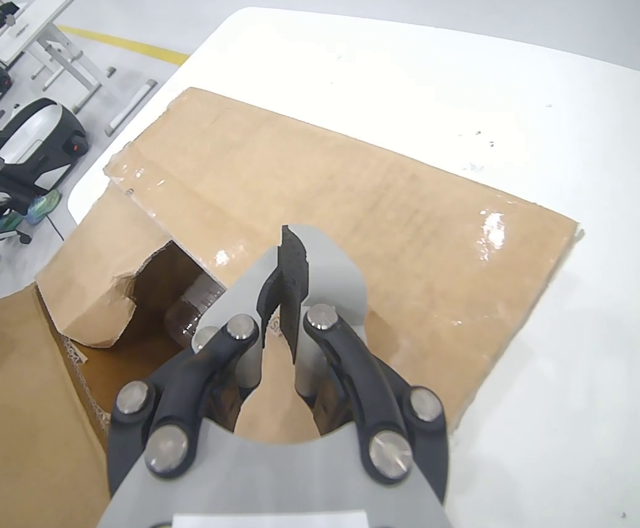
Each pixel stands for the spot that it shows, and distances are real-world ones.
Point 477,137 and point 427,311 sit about 11.6 inches from each other.
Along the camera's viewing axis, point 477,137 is 13.2 inches out.
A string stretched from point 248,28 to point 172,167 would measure 21.6 inches.
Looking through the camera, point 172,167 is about 8.1 inches away.
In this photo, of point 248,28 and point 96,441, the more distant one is point 248,28.
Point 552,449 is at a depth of 9.1 inches.
